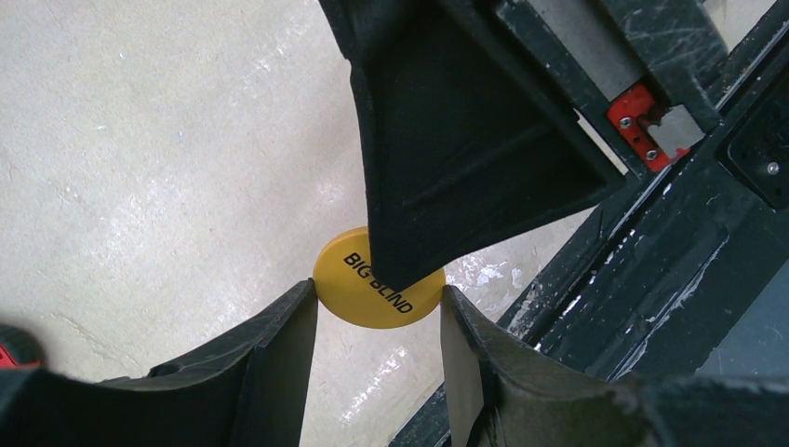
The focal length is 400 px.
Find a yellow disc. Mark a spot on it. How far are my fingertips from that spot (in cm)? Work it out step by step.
Where the fingertips would meet: pixel (379, 292), depth ≈ 14.8 cm
Yellow disc: pixel (379, 307), depth ≈ 15.2 cm
Ahead = object depth − fingertip depth = 15.2 − 14.8 = 0.4 cm
Right of the fingertips ≈ 0.0 cm
Down from the fingertips ≈ 0.7 cm
Total distance = √(ahead² + right² + down²) = √(0.4² + 0.0² + 0.7²) = 0.8 cm
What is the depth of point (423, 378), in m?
0.281
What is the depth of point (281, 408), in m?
0.095
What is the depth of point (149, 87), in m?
0.248
